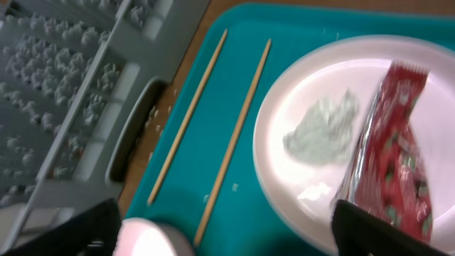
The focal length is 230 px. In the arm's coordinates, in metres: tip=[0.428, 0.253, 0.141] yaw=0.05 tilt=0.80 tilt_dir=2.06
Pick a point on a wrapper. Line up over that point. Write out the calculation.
Wrapper: at (384, 187)
Spot straight below the gripper: (282, 202)
Offset right in the picture ≈ 0.081 m
Offset up in the picture ≈ 0.012 m
Picture right, in the arm's axes = (cos(yaw), sin(yaw)) = (cos(0.05), sin(0.05)) = (0.999, 0.050)
Picture up, in the arm's axes = (-sin(yaw), cos(yaw)) = (-0.050, 0.999)
Move = offset right × picture right + offset up × picture up = 0.081 × (0.999, 0.050) + 0.012 × (-0.050, 0.999) = (0.080, 0.016) m
Target = tip + move = (0.428, 0.253) + (0.080, 0.016) = (0.508, 0.269) m
Distance to move = √(0.080² + 0.016²) = 0.082 m
Lined up before the move (within 0.02 m)? 0.082 ≥ 0.02, so no
